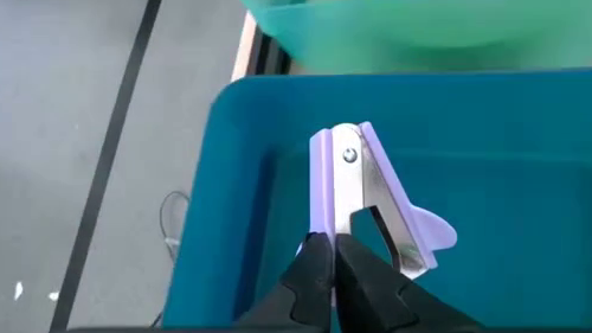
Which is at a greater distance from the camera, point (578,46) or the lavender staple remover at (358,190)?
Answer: The farther one is point (578,46).
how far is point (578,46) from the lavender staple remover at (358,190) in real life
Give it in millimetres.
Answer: The distance is about 143mm.
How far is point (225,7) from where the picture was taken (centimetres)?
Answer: 144.7cm from the camera.
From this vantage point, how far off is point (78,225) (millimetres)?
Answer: Roughly 1329mm.
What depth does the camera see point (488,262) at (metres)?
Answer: 0.173m from the camera.
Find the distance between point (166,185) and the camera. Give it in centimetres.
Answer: Close to 126.8cm.
